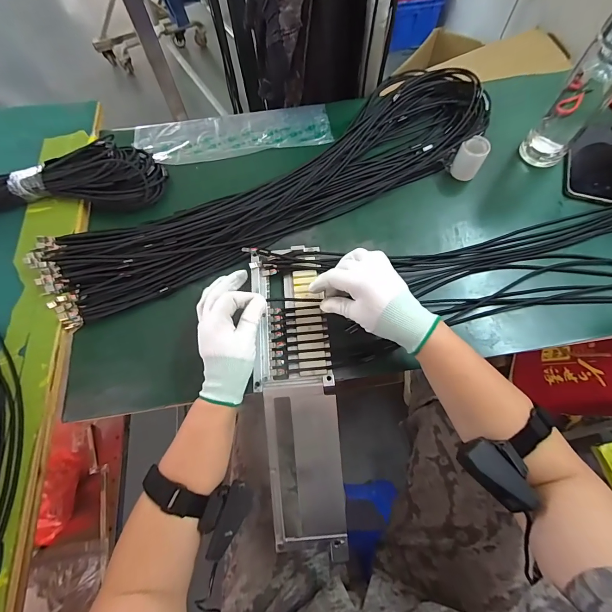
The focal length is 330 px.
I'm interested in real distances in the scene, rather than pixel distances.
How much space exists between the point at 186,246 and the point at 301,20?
37.1cm

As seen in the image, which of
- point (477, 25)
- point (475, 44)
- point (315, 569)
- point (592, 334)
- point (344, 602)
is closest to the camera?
point (344, 602)

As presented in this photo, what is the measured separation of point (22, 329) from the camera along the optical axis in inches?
17.06

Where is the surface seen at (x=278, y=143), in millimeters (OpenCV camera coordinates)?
(-46, -279, 563)

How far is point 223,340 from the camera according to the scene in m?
0.380

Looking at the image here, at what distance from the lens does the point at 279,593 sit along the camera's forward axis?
433mm

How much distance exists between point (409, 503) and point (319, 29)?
26.87 inches

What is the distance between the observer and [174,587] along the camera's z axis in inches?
11.85

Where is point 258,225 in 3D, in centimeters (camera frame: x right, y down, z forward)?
(-7.1, -12.0, 48.9)

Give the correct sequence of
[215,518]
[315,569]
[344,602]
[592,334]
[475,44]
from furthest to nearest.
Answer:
[475,44] > [592,334] > [315,569] > [344,602] > [215,518]

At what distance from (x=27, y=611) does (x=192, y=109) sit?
1940 millimetres

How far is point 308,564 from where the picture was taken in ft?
1.508

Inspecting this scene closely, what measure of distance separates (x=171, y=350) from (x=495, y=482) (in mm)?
394

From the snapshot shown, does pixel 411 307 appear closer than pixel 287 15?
Yes

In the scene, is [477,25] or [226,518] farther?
[477,25]

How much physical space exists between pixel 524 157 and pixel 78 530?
1.060 m

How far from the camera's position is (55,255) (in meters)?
0.456

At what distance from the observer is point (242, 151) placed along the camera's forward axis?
556mm

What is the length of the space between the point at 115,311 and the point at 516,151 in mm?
671

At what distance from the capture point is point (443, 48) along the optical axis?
1426 millimetres

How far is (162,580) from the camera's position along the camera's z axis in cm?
29.4

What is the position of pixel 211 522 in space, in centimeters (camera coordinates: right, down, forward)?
(-9.3, 21.4, 32.5)

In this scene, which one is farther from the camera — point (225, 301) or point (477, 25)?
point (477, 25)
